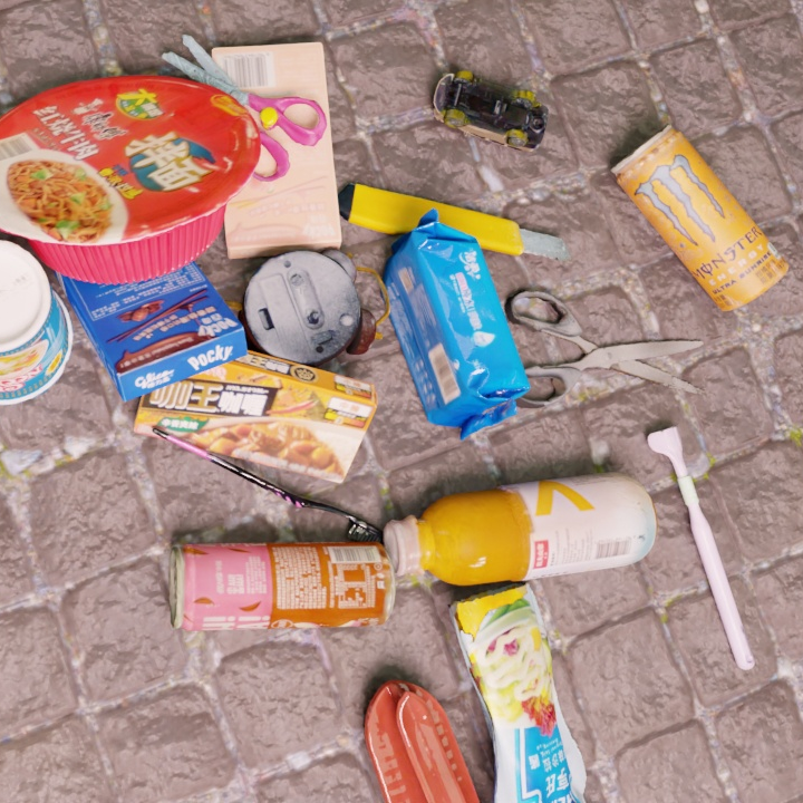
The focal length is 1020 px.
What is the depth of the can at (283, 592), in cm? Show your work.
Edges: (170, 588), (395, 585)
Physical size ~ 15.2 cm
Size in pixels = sqrt((395 - 170)**2 + (588 - 585)**2) = 225 px
Depth = focal length * physical size / size in pixels = 1020 * 15.2 / 225 = 68.9 cm
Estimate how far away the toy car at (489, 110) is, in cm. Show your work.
Edges: (433, 91), (546, 127)
Physical size ~ 9.1 cm
Size in pixels = sqrt((546 - 433)**2 + (127 - 91)**2) = 119 px
Depth = focal length * physical size / size in pixels = 1020 * 9.1 / 119 = 78.0 cm
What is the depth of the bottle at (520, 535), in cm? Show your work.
Edges: (385, 549), (654, 515)
Physical size ~ 19.1 cm
Size in pixels = sqrt((654 - 385)**2 + (549 - 515)**2) = 271 px
Depth = focal length * physical size / size in pixels = 1020 * 19.1 / 271 = 71.9 cm
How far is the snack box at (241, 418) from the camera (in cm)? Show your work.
Edges: (141, 396), (358, 452)
Physical size ~ 15.3 cm
Size in pixels = sqrt((358 - 141)**2 + (452 - 396)**2) = 224 px
Depth = focal length * physical size / size in pixels = 1020 * 15.3 / 224 = 69.7 cm
